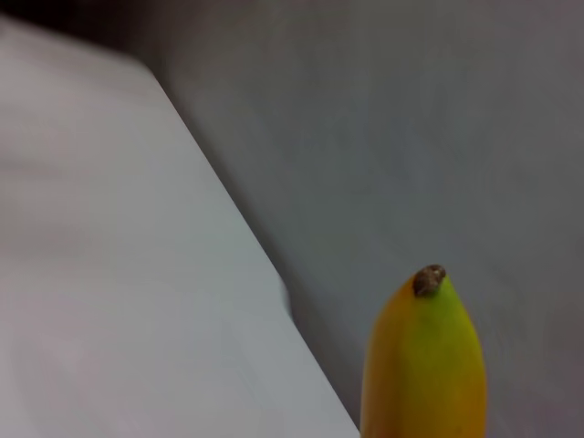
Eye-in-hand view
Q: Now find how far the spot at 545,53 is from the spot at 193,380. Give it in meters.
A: I get 0.370 meters.
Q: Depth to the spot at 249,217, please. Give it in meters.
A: Its depth is about 0.646 meters.
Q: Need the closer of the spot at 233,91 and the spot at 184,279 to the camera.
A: That would be the spot at 184,279.
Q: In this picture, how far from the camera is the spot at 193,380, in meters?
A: Somewhere near 0.414 meters.
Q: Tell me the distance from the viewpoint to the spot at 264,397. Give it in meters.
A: It's roughly 0.448 meters from the lens.
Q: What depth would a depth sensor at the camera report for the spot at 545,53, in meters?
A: Roughly 0.437 meters.
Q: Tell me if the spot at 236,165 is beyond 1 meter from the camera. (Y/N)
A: N
